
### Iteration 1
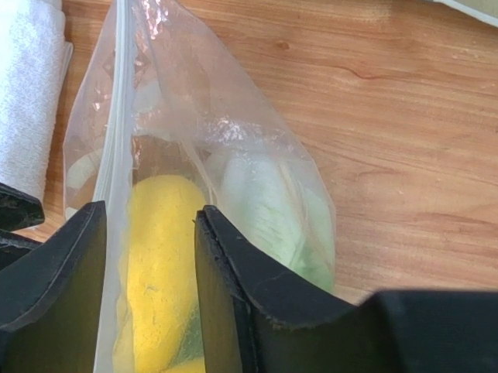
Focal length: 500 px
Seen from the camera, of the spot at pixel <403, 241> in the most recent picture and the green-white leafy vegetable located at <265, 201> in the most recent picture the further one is the spot at pixel <403, 241> in the most recent picture.

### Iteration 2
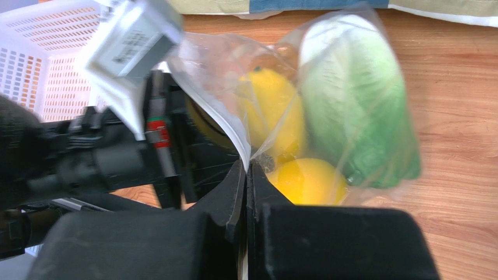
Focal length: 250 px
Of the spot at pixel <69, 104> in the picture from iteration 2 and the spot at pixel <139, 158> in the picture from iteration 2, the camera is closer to the spot at pixel <139, 158> in the picture from iteration 2.
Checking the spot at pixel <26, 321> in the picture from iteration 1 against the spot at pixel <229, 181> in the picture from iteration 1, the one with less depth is the spot at pixel <26, 321> in the picture from iteration 1.

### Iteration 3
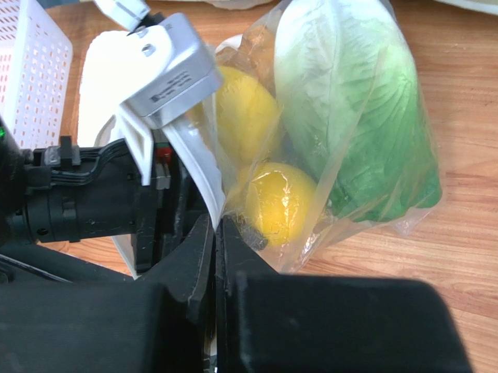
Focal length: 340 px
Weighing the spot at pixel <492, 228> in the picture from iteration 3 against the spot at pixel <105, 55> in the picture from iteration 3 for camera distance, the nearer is the spot at pixel <105, 55> in the picture from iteration 3.
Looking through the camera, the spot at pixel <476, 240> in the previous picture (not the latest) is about 0.257 m away.
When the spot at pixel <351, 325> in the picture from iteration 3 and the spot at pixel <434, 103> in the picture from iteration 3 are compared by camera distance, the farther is the spot at pixel <434, 103> in the picture from iteration 3.
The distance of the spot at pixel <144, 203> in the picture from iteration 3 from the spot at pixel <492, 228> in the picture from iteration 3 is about 0.273 m.
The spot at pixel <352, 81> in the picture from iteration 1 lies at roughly 0.368 m from the camera.
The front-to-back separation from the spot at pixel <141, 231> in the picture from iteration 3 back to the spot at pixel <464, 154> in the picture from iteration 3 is 0.116 m.
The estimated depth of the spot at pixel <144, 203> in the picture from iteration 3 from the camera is 0.171 m.
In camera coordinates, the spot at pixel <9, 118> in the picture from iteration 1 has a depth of 0.322 m.
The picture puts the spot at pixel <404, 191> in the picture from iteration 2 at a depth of 0.286 m.
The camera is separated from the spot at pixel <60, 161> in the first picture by 0.378 m.
